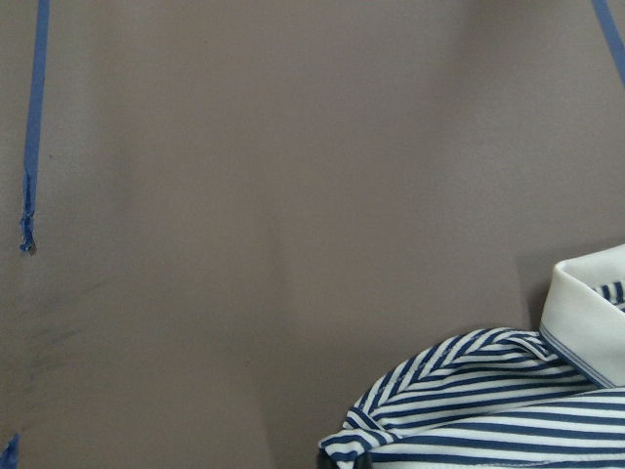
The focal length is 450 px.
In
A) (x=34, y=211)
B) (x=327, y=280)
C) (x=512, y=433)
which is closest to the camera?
(x=512, y=433)

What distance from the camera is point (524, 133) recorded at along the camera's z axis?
0.271 metres

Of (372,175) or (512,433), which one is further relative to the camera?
(372,175)

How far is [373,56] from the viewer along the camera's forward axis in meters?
0.294

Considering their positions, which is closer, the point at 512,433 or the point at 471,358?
the point at 512,433

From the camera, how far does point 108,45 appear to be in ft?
1.015

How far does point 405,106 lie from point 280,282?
0.437 ft

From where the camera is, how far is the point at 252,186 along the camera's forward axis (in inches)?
10.74

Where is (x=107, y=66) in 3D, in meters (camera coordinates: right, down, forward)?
(-0.138, -0.114, 0.304)

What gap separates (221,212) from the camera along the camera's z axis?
269 millimetres

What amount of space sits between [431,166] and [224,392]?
0.172 m

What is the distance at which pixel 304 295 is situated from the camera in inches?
9.90

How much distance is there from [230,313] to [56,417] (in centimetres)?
10.7

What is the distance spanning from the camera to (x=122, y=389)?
243 mm

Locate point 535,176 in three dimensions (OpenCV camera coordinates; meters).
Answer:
(0.129, -0.035, 0.263)

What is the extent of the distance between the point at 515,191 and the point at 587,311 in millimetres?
75

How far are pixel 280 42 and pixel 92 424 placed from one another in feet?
0.836

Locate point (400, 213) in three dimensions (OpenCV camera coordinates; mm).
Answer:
(51, -14, 262)

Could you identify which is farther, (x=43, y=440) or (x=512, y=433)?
(x=43, y=440)

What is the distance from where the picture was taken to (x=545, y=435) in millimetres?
202

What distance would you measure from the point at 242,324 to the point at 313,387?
5.1 centimetres

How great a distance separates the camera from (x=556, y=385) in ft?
0.744

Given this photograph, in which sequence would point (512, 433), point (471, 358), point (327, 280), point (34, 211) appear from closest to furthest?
point (512, 433)
point (471, 358)
point (327, 280)
point (34, 211)
